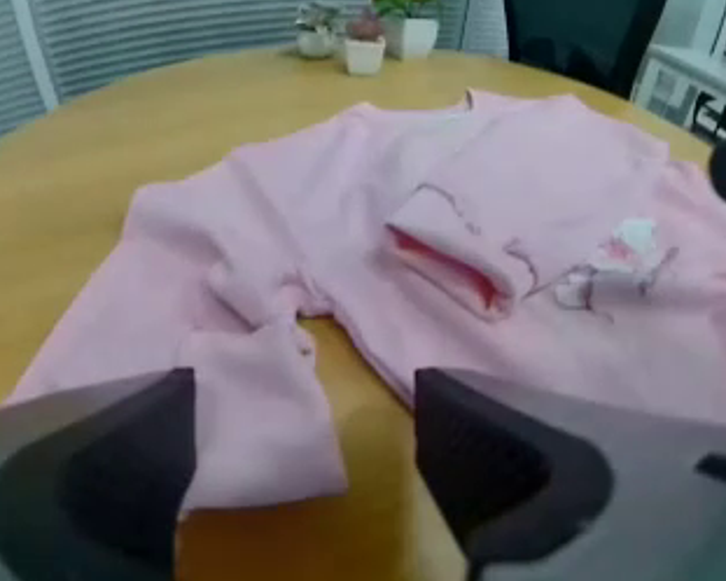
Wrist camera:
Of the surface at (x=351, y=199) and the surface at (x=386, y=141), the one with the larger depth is the surface at (x=386, y=141).
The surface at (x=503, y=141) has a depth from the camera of 11.7 inches.
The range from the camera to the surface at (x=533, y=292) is 7.4 inches.
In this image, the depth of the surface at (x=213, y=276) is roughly 6.2 inches.
